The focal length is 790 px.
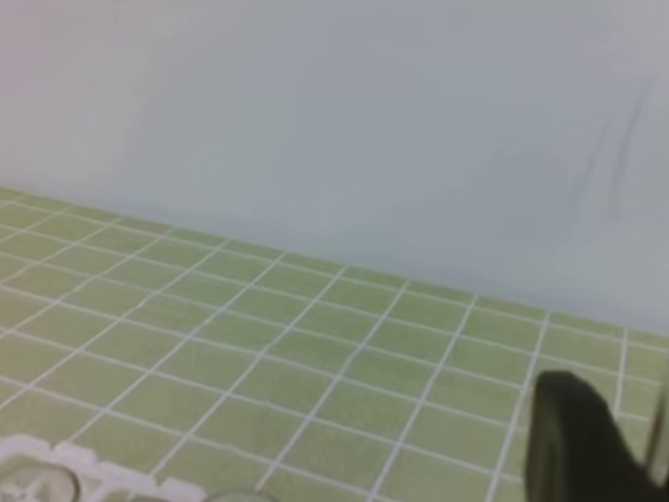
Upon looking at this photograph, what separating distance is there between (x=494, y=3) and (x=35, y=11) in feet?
1.13

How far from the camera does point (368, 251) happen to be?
0.58 metres

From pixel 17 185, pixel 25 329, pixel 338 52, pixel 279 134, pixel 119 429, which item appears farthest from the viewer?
pixel 17 185

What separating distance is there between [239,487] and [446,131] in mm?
276

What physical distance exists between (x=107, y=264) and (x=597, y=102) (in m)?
0.34

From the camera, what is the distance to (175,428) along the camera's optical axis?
0.39 m

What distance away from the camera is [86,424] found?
38.5cm

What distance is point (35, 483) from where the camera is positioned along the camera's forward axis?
0.26 m

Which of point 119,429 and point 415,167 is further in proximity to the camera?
point 415,167

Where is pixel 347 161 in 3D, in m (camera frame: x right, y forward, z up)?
(0.009, 0.556, 0.063)

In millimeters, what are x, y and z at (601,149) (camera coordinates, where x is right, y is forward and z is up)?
(163, 492, 62)

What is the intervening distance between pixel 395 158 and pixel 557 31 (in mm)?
130

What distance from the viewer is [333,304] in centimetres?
52.2

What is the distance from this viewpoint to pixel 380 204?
55.9cm

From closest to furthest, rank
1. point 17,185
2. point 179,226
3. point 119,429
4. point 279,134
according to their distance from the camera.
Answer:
point 119,429
point 279,134
point 179,226
point 17,185

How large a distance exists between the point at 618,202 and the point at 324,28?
21.9cm

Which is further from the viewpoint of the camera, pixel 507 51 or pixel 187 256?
pixel 187 256

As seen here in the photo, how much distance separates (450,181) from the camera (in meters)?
0.53

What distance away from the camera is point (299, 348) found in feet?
1.53

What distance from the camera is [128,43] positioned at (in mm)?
585

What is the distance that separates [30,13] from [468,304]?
0.39 meters

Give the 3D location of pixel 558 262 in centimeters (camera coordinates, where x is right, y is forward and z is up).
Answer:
(14.8, 52.6, -0.8)

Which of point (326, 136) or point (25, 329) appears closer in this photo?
point (25, 329)
